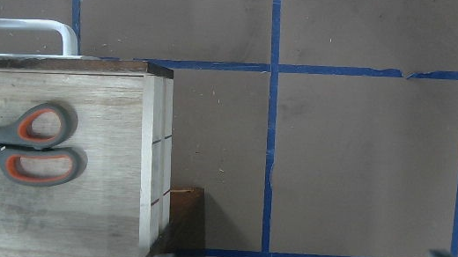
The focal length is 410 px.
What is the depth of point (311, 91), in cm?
49.8
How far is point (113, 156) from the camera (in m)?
0.386
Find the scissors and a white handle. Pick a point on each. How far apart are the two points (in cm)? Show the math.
Scissors: pixel (12, 144), depth ≈ 38.3 cm
White handle: pixel (67, 33), depth ≈ 35.2 cm
Difference in the image plane ≈ 11.9 cm
Depth difference = 38.3 − 35.2 = 3.1 cm
Distance = √(difference in the image plane² + depth difference²) = √(11.9² + 3.1²) = 12.3 cm
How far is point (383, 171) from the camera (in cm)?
50.7
